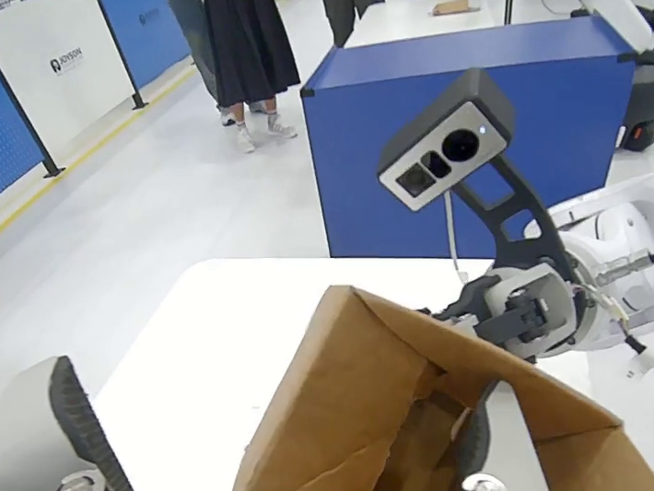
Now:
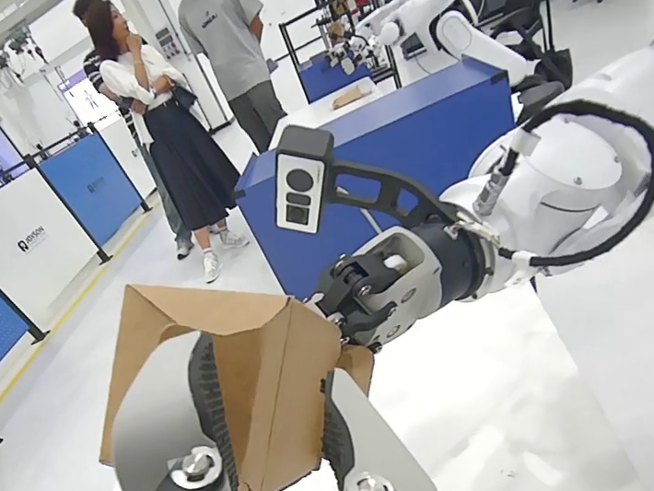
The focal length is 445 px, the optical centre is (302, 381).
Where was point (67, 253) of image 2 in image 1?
[101, 87]
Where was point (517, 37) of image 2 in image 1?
[651, 1]
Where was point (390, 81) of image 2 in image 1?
out of view
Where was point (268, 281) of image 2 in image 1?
[305, 186]
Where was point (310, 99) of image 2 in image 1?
out of view
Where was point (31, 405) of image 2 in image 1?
[32, 244]
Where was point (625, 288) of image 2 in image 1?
out of view
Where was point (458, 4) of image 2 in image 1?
out of view
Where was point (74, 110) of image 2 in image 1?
out of view
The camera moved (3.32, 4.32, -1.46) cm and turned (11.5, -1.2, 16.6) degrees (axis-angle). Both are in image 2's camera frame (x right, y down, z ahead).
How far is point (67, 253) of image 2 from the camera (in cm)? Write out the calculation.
Same point in image 1: (101, 87)
Lens distortion: too large to triangulate
Depth by eye ≈ 396.1 cm
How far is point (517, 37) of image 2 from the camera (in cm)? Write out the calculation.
Same point in image 1: (651, 1)
Lens distortion: too large to triangulate
Depth by eye ≈ 248.5 cm
